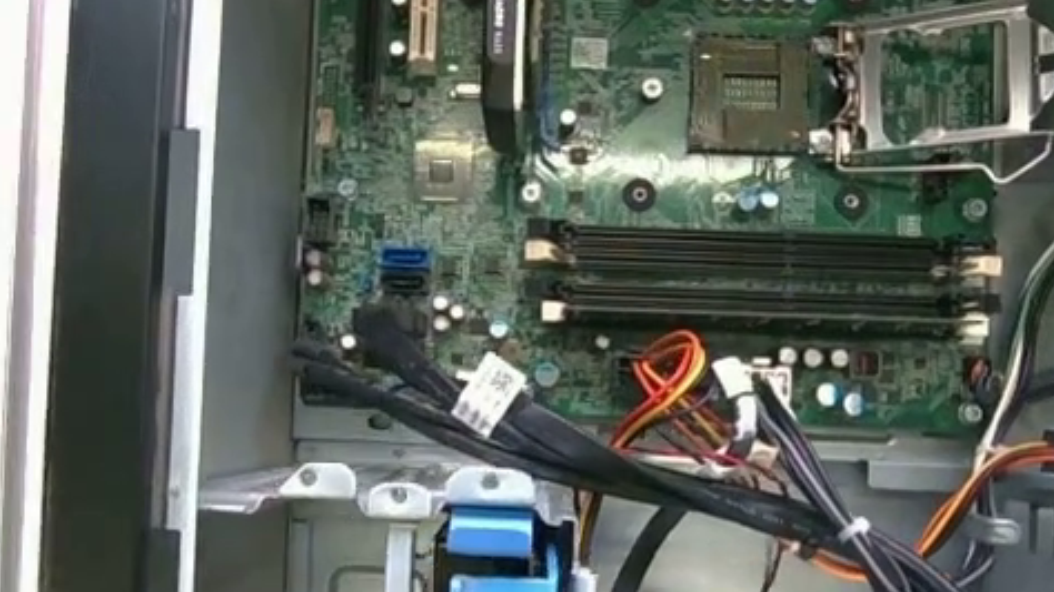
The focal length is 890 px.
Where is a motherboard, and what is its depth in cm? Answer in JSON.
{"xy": [608, 127], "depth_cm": 31.8}
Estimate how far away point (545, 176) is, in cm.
31.8
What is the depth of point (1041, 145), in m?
0.287
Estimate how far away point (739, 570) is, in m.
0.328
